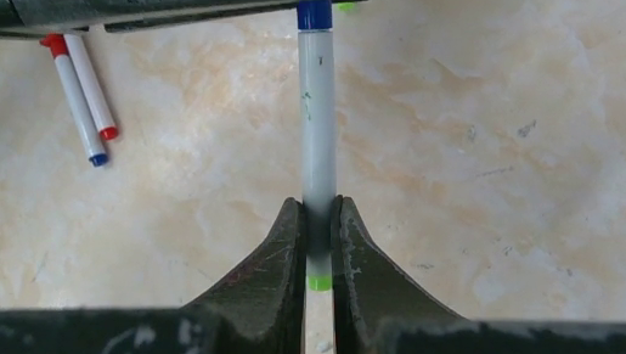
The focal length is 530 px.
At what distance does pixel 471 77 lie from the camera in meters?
0.25

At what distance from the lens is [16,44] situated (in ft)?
1.11

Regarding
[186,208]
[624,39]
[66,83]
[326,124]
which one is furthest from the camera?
[66,83]

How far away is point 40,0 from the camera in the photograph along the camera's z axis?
0.09 metres

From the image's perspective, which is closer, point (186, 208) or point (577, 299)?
point (577, 299)

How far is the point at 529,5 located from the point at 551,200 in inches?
3.72

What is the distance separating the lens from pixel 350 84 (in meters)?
0.27

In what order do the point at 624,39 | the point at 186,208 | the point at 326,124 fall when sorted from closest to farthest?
the point at 326,124, the point at 624,39, the point at 186,208

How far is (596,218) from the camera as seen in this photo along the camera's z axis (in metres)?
0.23

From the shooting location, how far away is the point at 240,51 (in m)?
0.29

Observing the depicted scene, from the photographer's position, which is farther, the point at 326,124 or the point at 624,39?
the point at 624,39

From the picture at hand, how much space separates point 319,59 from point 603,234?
17.2 cm

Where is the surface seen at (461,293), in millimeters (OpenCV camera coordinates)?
(70, 55, 250)

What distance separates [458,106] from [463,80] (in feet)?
0.04

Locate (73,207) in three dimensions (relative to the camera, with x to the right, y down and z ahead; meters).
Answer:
(-0.141, 0.018, 0.319)

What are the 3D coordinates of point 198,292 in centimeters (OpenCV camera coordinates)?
(-6.1, 6.2, 29.2)

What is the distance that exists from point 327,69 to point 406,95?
135 millimetres

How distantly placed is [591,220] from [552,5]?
0.10 metres

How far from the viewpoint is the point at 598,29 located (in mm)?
235

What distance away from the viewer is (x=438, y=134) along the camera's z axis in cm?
25.6

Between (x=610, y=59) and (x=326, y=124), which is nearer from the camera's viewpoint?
(x=326, y=124)

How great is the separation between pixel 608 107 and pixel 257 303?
21.6cm

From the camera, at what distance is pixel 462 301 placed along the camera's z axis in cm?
25.0
